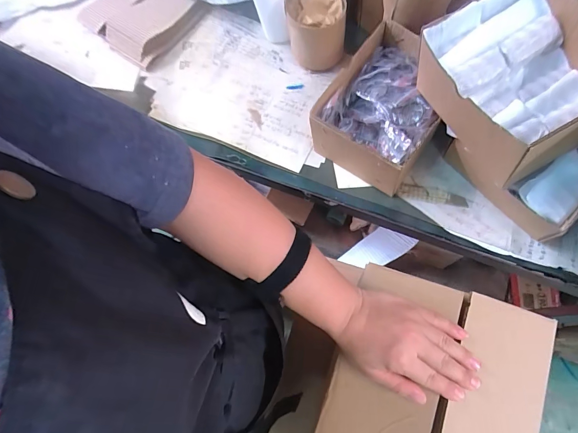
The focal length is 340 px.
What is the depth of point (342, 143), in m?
0.47
